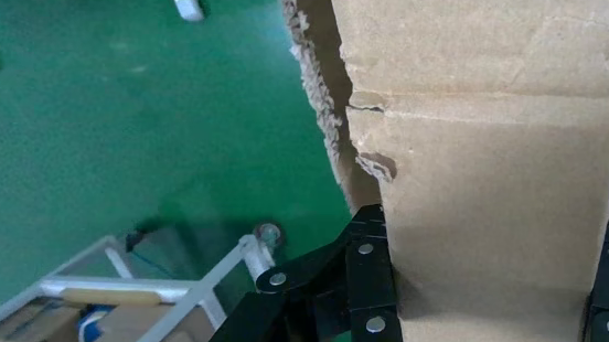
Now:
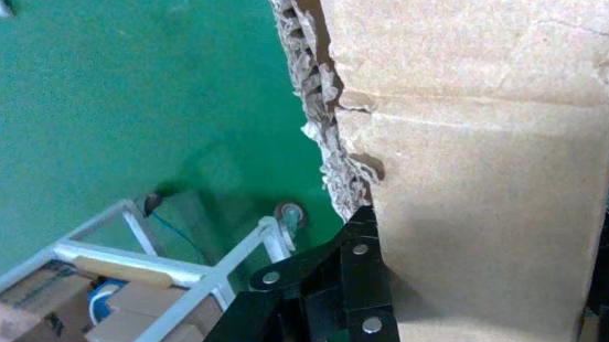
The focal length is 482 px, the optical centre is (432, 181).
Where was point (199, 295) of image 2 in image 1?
[186, 307]
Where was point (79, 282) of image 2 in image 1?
[68, 313]
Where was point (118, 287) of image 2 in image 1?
[107, 312]
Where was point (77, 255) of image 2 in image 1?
[64, 287]
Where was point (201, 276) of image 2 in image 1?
[188, 290]
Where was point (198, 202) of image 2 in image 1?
[176, 235]
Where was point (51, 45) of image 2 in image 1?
[33, 97]
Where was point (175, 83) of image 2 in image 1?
[155, 121]
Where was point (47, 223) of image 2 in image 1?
[22, 276]
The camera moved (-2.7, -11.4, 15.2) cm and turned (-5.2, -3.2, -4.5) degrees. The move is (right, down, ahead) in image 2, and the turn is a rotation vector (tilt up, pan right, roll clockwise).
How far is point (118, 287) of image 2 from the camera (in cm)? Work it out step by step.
Match in image 1: (107, 312)
Lens distortion: small
Without the rotation = (107, 312) rotated by (5.2, 3.2, 4.5) degrees = (143, 239)
Parallax in y = 239 - 287 = -48 px
Pixels from centre = 239 - 181 = 58 px
Depth = (focal length * move down - pixels from centre * move ahead) / parallax = (482 * (-11.4) - 58 * 15.2) / (-48) = (-5494.8 - 881.6) / (-48) = -6376.4 / (-48) = 132.8 cm
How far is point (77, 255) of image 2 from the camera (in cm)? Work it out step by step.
Match in image 1: (64, 287)
Lens distortion: small
Without the rotation = (64, 287) rotated by (5.2, 3.2, 4.5) degrees = (104, 212)
Parallax in y = 212 - 255 = -43 px
Pixels from centre = 212 - 181 = 31 px
Depth = (focal length * move down - pixels from centre * move ahead) / parallax = (482 * (-11.4) - 31 * 15.2) / (-43) = (-5494.8 - 471.2) / (-43) = -5966 / (-43) = 138.7 cm
